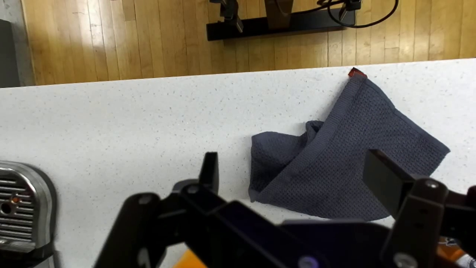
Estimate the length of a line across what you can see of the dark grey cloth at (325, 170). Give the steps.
Real size ≈ 19.7 cm
Edge pixels: (287, 208), (393, 105)
Size in pixels = √((393 − 287)² + (208 − 105)²) = 148 px
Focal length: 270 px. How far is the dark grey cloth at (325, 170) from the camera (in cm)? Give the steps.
Distance = focal length × real size ÷ size in pixels = 270 × 19.7 ÷ 148 = 35.9 cm
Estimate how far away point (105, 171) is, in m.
0.456
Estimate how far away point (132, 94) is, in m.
0.430
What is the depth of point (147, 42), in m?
1.390
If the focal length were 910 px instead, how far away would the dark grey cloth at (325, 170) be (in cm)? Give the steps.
Distance = focal length × real size ÷ size in pixels = 910 × 19.7 ÷ 148 = 121.1 cm
